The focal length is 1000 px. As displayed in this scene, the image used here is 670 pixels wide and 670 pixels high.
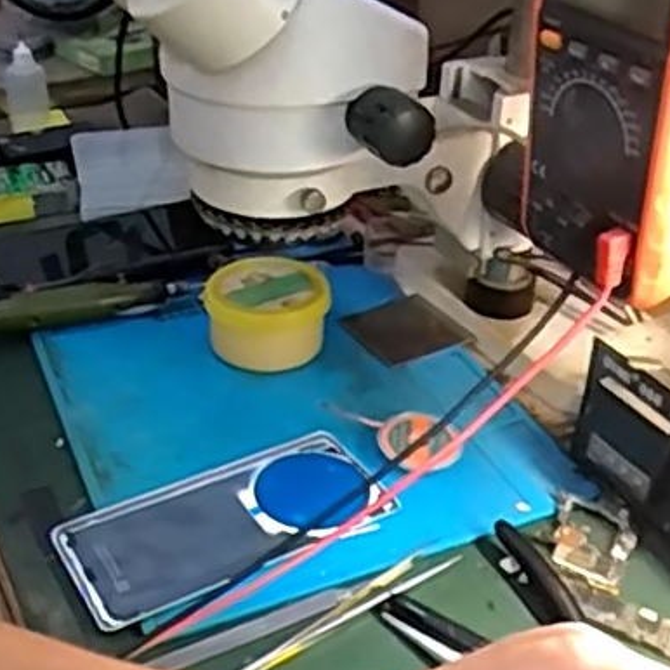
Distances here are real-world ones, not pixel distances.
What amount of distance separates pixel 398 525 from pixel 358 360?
0.154m

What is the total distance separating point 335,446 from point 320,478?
2.2 cm

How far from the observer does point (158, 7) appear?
415 millimetres

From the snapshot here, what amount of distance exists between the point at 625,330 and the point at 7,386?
362 mm

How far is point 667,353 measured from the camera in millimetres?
503

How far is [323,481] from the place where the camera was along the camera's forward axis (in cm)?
54.3

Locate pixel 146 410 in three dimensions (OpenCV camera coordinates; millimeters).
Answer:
(-112, 45, 595)

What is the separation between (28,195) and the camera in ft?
2.583

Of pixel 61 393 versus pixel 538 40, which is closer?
pixel 538 40

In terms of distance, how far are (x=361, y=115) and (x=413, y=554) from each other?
8.36 inches

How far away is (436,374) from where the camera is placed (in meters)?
0.628

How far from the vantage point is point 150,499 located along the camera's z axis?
514 mm

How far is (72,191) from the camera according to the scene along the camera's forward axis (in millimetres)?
797

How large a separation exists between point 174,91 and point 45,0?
589 mm

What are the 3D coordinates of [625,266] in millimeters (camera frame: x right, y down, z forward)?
(126, -30, 433)

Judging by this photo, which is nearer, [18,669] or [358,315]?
[18,669]

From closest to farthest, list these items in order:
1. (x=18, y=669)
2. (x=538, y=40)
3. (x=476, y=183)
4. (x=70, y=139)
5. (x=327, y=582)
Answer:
(x=18, y=669), (x=538, y=40), (x=327, y=582), (x=476, y=183), (x=70, y=139)

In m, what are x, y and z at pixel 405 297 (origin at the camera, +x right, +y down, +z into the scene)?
(0.050, -0.027, 0.708)

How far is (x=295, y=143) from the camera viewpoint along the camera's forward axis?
1.588 ft

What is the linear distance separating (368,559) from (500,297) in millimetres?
226

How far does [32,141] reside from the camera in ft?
2.798

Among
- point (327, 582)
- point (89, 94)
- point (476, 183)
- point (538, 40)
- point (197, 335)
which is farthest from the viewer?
point (89, 94)

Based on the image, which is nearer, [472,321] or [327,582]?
[327,582]
